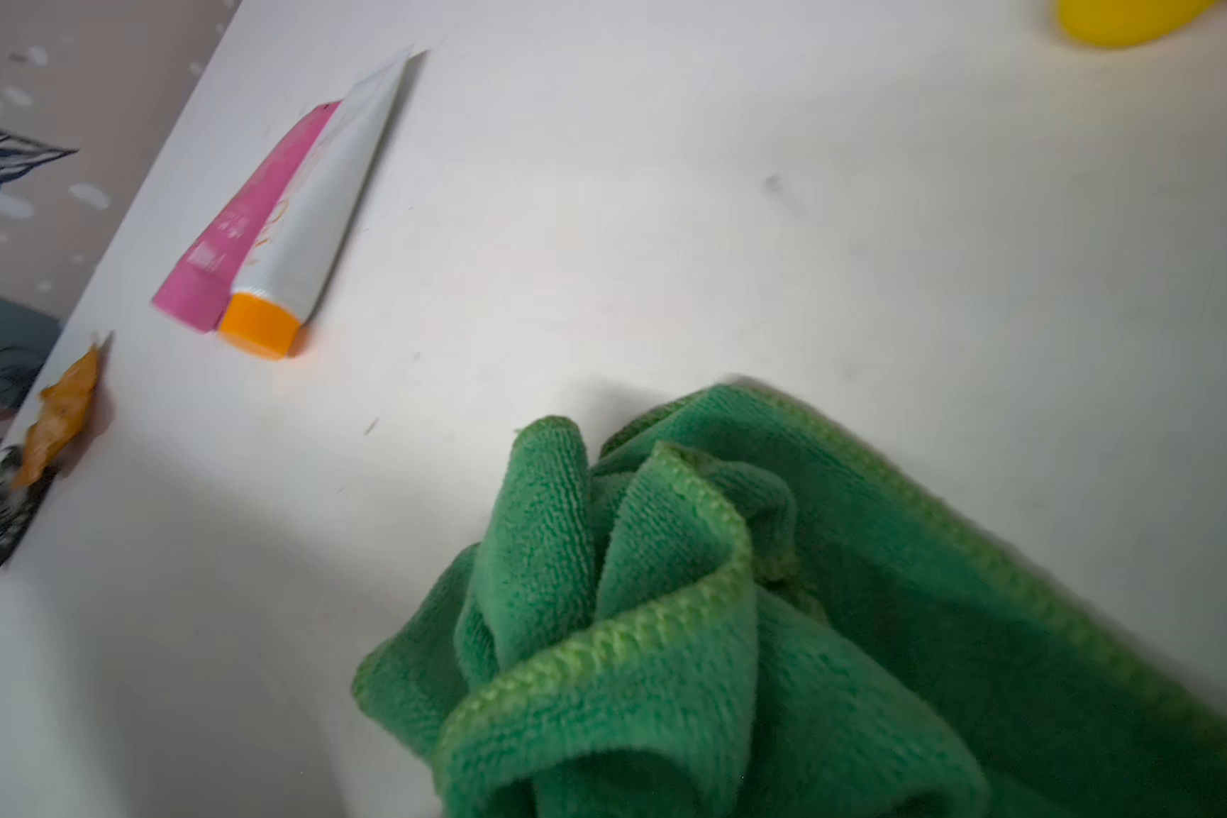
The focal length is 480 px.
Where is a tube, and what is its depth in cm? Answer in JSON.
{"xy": [283, 276], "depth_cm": 19.2}
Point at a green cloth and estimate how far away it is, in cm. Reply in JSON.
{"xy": [794, 631], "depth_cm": 7.0}
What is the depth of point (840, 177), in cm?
10.4
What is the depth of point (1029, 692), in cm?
7.7
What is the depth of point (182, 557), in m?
0.200
